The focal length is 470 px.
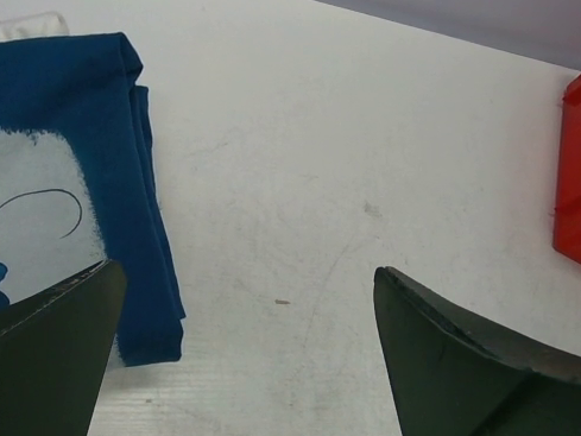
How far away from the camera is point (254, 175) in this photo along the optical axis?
16.30 inches

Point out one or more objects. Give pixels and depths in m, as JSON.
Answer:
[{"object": "white shirt", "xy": [29, 27], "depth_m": 0.283}, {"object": "navy blue t-shirt", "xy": [17, 109], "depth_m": 0.250}]

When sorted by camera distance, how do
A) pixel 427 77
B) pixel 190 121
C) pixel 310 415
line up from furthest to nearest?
pixel 427 77 → pixel 190 121 → pixel 310 415

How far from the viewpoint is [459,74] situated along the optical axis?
56.7cm

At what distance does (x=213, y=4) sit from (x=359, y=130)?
0.200 m

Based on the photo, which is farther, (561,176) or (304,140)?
(561,176)

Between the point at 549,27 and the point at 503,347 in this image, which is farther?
the point at 549,27

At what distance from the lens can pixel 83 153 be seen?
258 mm

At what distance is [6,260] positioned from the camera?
0.222m

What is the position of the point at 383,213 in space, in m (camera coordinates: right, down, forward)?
(0.087, -0.004, 0.446)

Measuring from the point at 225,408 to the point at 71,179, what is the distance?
0.189 metres

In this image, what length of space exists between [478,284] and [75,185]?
365mm

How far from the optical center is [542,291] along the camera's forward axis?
47.3cm

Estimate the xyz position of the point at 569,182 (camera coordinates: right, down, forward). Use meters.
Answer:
(0.303, -0.039, 0.522)

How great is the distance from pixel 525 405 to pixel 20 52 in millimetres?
297

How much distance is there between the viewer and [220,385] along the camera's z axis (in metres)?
0.333

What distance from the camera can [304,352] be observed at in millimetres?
364

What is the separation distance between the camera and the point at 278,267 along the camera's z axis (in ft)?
1.266
